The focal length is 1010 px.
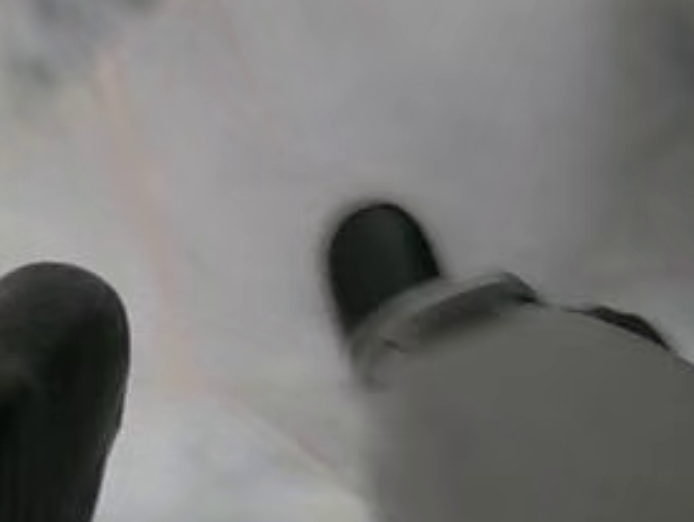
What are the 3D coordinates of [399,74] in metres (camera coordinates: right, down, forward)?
(0.032, -0.110, 0.600)

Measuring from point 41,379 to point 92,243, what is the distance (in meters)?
0.536

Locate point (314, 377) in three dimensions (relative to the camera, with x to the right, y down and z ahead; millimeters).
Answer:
(-19, 69, 609)

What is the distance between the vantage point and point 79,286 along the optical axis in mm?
98

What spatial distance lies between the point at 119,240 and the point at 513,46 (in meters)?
0.259

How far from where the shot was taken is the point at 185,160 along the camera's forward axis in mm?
600

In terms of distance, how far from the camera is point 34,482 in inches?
2.93

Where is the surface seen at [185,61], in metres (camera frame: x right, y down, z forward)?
(-0.094, -0.117, 0.600)

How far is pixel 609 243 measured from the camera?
2.022 feet

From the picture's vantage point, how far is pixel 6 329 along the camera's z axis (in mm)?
85

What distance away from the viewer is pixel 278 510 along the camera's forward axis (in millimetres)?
616

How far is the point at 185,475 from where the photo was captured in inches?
24.11

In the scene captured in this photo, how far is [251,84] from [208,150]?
46mm

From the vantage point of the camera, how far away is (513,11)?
0.600 meters

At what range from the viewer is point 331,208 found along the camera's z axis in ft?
1.975
